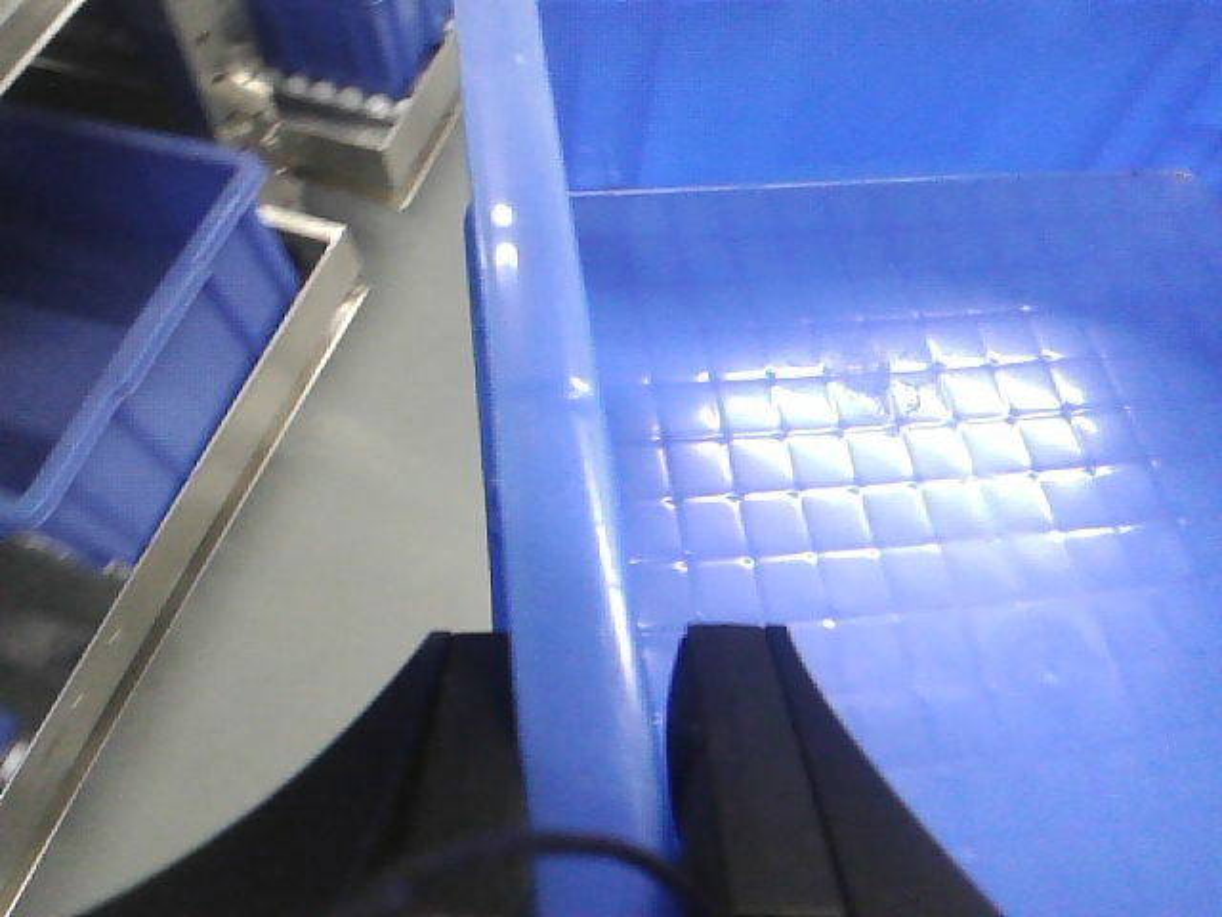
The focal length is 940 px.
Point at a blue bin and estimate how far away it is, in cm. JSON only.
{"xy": [125, 383], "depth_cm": 81.6}
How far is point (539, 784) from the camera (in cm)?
9.0
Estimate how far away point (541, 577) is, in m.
0.101
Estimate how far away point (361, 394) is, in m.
1.130
